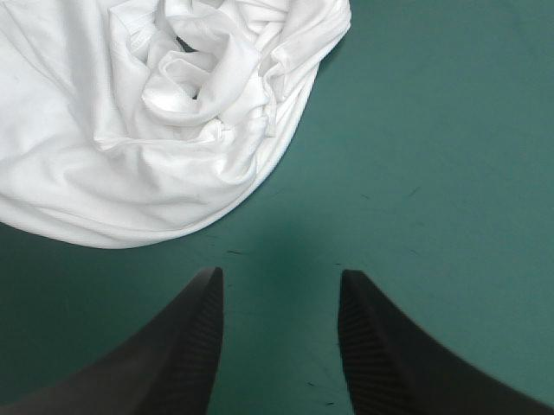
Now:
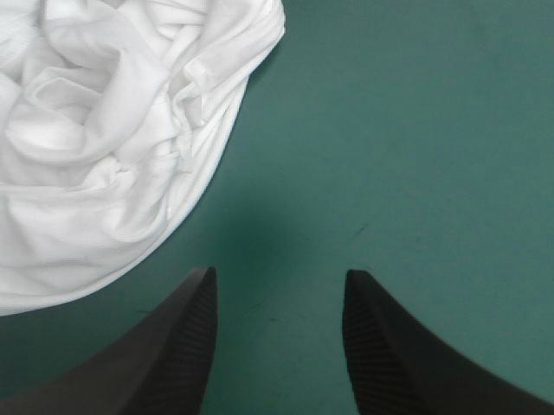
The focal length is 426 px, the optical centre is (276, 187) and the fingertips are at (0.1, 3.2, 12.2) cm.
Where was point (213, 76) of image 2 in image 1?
[293, 59]
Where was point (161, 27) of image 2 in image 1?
[250, 23]
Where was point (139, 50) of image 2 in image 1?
[240, 37]
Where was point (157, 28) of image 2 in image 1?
[247, 25]
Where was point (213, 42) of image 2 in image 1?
[294, 33]
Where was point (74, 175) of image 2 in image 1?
[187, 135]
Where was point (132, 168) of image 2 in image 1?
[233, 128]
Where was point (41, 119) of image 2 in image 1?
[167, 89]
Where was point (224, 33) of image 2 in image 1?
[303, 25]
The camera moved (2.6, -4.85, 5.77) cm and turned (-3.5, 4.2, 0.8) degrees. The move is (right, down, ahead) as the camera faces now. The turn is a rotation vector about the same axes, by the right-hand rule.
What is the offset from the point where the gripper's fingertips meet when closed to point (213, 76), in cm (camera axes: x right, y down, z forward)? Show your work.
Same point in image 1: (293, 59)
Lens distortion: small
Corrected for the turn = (293, 59) rotated by (3.5, -4.2, -0.8) degrees = (260, 30)
Shift in x = 260 - 213 = 47 px
Pixels from centre = 260 - 276 = -16 px
Depth = (focal length · move right - pixels from centre · move ahead) / shift = (426 · 2.6 - (-16) · 5.77) / 47 = (1107.6 - (-92.32)) / 47 = 1199.92 / 47 = 25.5 cm
Right of the camera = (x - centre x) · depth / focal length = (213 - 276) · 25.5 / 426 = -3.8 cm
Down from the camera = (y - centre y) · depth / focal length = (76 - 187) · 25.5 / 426 = -6.6 cm
Offset = (right, down, depth) - fingertips = (-3.8, -6.6, 25.5) - (0.1, 3.2, 12.2) = (-3.9, -9.8, 13.3) cm
Would the fingertips close on that exact spot? no
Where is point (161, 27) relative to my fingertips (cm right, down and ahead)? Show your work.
Same point in image 1: (250, 23)
Lens distortion: small
Corrected for the turn = (250, 23) rotated by (3.5, -4.2, -0.8) degrees = (215, -8)
Shift in x = 215 - 161 = 54 px
Pixels from centre = 215 - 276 = -61 px
Depth = (focal length · move right - pixels from centre · move ahead) / shift = (426 · 2.6 - (-61) · 5.77) / 54 = (1107.6 - (-351.97)) / 54 = 1459.57 / 54 = 27.0 cm
Right of the camera = (x - centre x) · depth / focal length = (161 - 276) · 27.0 / 426 = -7.3 cm
Down from the camera = (y - centre y) · depth / focal length = (27 - 187) · 27.0 / 426 = -10.1 cm
Offset = (right, down, depth) - fingertips = (-7.3, -10.1, 27.0) - (0.1, 3.2, 12.2) = (-7.4, -13.3, 14.8) cm
Would the fingertips close on that exact spot? no
